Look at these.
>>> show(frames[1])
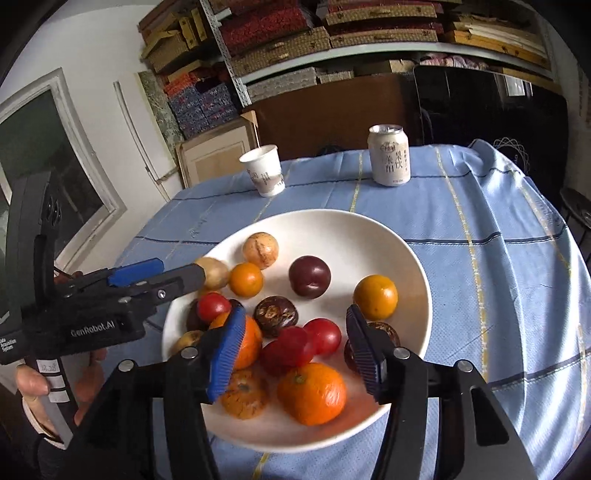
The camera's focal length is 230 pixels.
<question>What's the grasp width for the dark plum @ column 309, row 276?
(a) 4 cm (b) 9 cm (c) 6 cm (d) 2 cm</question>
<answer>(a)</answer>
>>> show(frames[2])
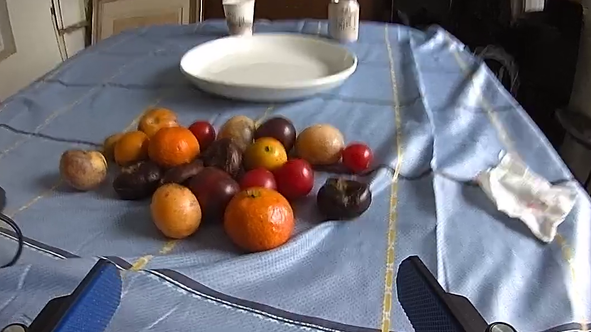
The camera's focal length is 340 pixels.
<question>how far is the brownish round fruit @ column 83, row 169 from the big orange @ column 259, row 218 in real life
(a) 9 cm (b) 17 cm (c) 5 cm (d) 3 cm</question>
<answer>(b)</answer>
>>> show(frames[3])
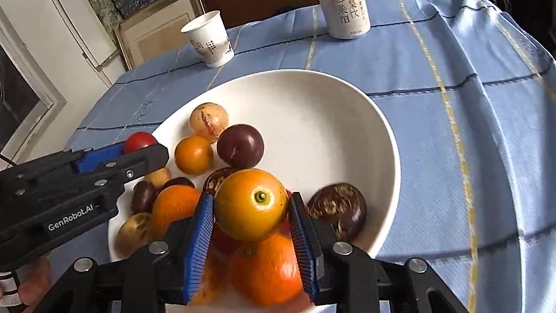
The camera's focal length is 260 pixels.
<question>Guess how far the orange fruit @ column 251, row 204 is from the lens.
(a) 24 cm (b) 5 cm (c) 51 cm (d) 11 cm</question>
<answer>(d)</answer>
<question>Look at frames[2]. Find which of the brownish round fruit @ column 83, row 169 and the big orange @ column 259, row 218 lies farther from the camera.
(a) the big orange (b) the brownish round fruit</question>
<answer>(b)</answer>
